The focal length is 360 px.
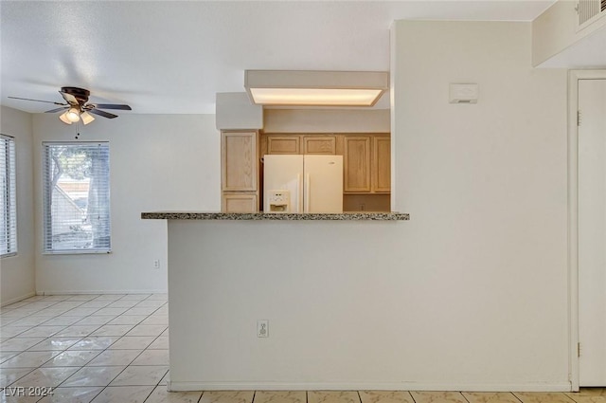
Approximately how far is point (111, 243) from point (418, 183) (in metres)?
4.26

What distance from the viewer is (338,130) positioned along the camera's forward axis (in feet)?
14.7

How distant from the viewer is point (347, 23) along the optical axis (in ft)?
7.66

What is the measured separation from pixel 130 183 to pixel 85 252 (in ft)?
3.59

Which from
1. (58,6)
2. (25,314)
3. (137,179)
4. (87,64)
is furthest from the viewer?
(137,179)

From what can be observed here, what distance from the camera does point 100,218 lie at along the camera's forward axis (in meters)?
4.85

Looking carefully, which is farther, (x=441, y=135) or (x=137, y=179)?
(x=137, y=179)

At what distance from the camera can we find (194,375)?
2.29 metres

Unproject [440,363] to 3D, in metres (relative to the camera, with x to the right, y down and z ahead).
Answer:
(0.87, 1.02, 2.27)

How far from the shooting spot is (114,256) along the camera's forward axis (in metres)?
4.86

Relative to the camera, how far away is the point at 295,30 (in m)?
2.43

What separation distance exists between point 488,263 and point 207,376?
75.2 inches

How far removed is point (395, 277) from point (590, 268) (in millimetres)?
1227

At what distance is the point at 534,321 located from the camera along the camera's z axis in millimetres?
2260

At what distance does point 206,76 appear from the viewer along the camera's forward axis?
11.0 ft

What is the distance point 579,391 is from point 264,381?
198cm

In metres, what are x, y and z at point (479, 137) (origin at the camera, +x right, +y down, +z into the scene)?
(1.11, -0.40, 2.26)

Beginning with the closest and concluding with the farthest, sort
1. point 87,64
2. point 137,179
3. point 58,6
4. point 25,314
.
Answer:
point 58,6 → point 87,64 → point 25,314 → point 137,179

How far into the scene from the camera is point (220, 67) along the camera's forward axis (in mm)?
3139

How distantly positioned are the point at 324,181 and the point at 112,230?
9.73 ft

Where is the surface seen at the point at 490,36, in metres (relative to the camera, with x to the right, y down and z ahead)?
(1.17, -1.03, 2.26)

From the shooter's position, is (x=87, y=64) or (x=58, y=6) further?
(x=87, y=64)

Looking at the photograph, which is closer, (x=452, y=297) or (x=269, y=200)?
(x=452, y=297)
